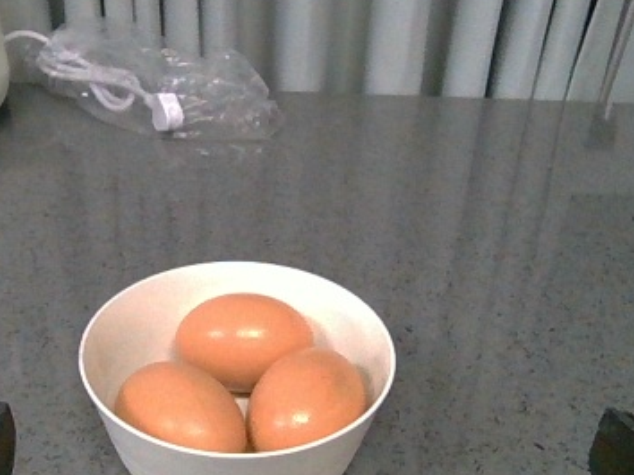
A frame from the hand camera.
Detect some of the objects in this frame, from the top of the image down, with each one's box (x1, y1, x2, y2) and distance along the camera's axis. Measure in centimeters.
clear plastic bag: [7, 18, 281, 140], 65.0 cm
white power cable: [5, 30, 158, 113], 67.3 cm
brown egg: [174, 294, 313, 393], 29.1 cm
brown egg: [247, 348, 367, 452], 25.2 cm
brown egg: [113, 362, 247, 453], 25.0 cm

